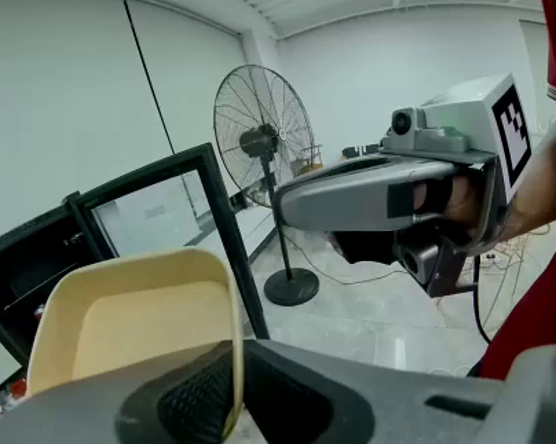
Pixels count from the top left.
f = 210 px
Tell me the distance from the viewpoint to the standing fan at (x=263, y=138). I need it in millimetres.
1209 millimetres
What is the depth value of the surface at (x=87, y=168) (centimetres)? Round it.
88 centimetres
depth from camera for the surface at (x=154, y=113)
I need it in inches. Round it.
52 inches
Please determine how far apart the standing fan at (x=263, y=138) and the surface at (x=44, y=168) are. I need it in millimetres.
1246 millimetres
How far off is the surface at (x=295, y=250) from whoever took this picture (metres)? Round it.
2.08 metres
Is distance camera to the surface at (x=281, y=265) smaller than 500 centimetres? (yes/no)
yes
